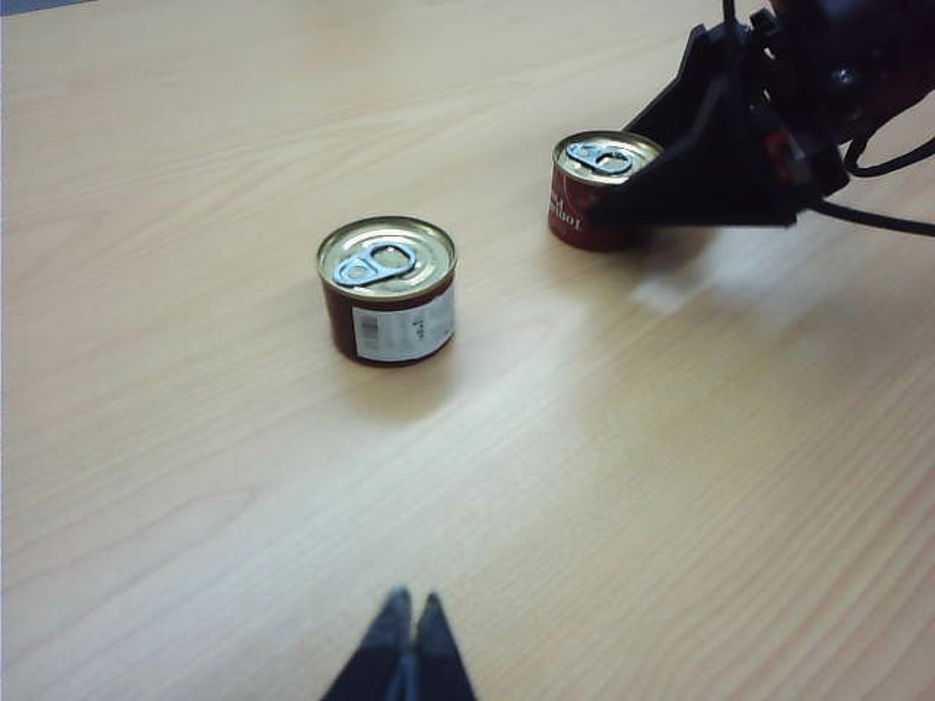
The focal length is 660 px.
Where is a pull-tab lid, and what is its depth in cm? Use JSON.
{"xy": [387, 289], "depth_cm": 24.8}
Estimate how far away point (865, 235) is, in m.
0.347
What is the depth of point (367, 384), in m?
0.267
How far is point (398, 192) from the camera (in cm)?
37.8
